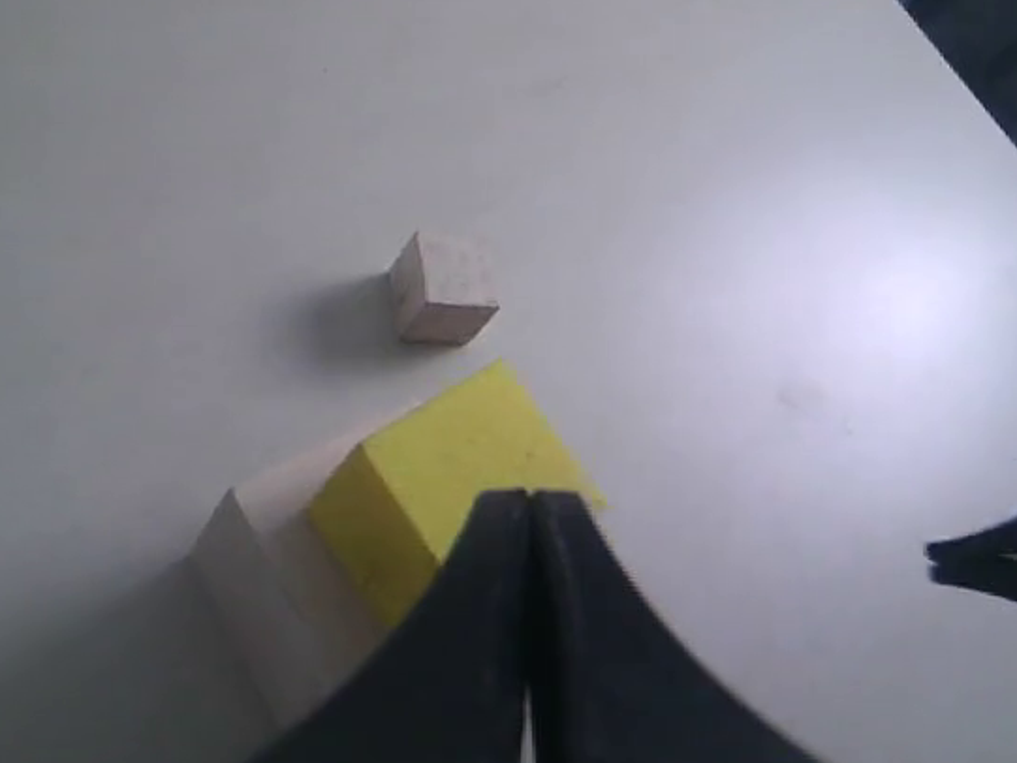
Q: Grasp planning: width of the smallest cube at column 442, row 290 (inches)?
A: It's about 2.0 in across.
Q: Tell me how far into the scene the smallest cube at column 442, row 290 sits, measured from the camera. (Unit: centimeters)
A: Roughly 42.5 cm from the viewpoint.
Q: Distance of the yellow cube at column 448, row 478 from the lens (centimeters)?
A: About 27.2 cm from the camera.
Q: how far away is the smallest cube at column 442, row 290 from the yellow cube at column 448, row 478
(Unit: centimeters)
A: 16.5 cm
